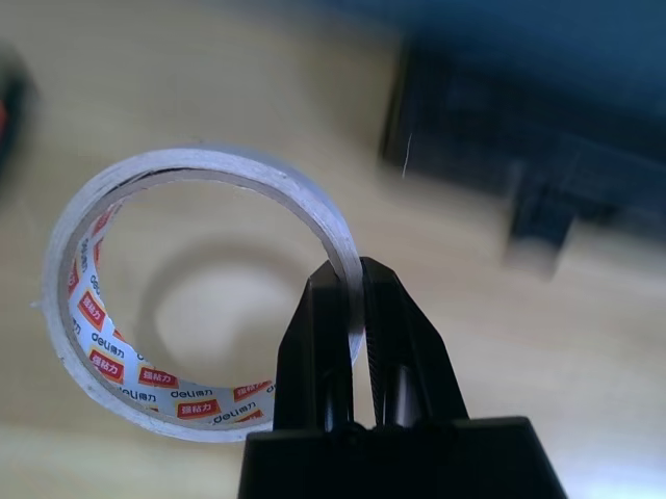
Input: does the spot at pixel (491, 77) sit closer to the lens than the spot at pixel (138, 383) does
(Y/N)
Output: N
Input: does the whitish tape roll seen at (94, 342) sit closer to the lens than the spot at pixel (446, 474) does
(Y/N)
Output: N
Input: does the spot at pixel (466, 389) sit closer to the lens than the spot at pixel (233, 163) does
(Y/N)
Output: N
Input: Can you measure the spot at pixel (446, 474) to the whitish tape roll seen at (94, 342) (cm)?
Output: around 11.8 cm
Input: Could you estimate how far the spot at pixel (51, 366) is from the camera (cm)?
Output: around 19.7 cm
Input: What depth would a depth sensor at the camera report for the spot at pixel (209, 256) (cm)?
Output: around 20.3 cm
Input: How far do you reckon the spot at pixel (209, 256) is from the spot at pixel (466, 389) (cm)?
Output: around 15.2 cm
